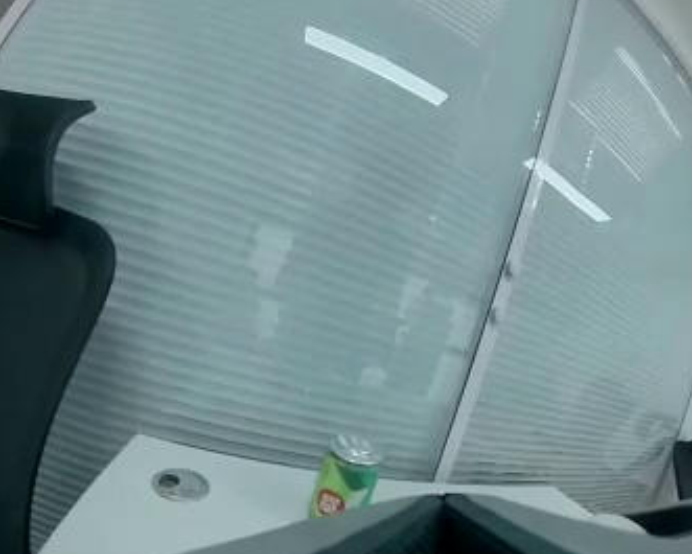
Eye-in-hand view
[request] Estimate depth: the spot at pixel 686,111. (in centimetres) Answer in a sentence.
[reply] In this image, the depth of the spot at pixel 686,111 is roughly 71.7 centimetres.
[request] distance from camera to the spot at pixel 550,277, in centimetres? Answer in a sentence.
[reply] The spot at pixel 550,277 lies at roughly 57.4 centimetres from the camera.
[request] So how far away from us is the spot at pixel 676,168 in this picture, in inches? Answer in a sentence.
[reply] The spot at pixel 676,168 lies at roughly 26.9 inches from the camera.
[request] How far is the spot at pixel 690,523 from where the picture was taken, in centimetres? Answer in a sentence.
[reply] The estimated depth of the spot at pixel 690,523 from the camera is 9.5 centimetres.
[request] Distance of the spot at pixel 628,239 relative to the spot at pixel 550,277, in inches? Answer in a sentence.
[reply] The estimated distance from the spot at pixel 628,239 to the spot at pixel 550,277 is 12.7 inches.
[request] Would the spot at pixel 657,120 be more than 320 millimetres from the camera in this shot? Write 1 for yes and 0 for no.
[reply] 1
